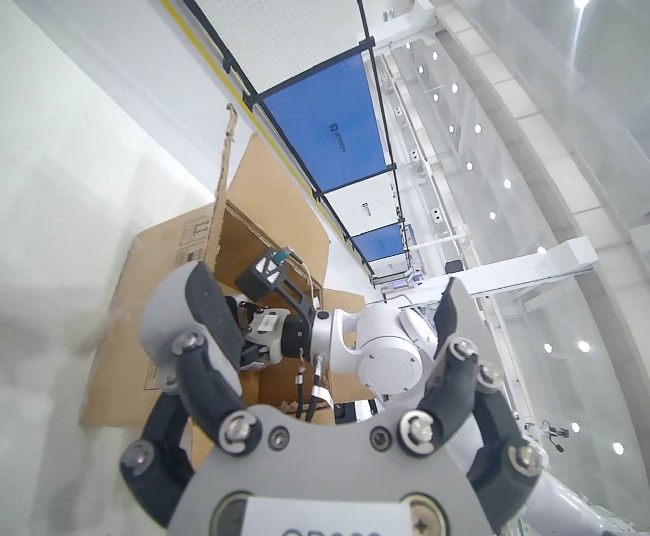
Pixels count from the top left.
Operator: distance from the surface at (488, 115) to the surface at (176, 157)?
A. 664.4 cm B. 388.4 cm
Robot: A
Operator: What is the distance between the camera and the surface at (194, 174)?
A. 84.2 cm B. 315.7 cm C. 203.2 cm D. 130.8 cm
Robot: D
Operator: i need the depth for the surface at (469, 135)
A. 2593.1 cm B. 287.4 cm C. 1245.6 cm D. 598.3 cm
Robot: D
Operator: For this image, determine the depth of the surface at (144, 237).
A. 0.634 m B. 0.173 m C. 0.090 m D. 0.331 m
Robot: D
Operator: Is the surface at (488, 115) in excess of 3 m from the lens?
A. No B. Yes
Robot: B
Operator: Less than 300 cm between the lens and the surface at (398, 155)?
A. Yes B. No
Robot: B
